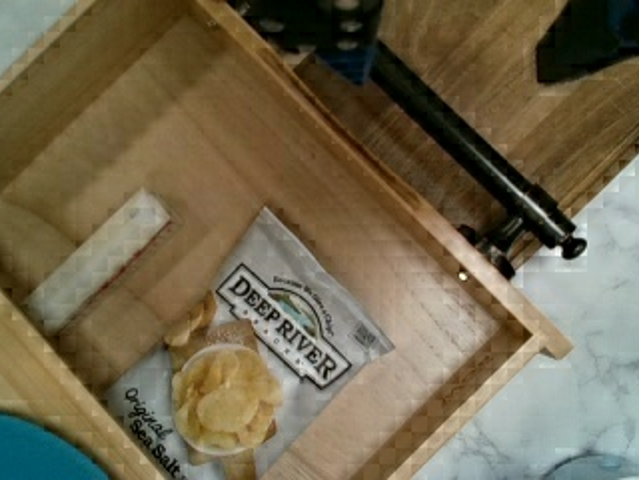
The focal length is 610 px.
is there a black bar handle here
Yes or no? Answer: yes
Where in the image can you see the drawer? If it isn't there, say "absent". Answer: (230,189)
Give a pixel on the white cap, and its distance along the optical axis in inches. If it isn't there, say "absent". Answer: absent
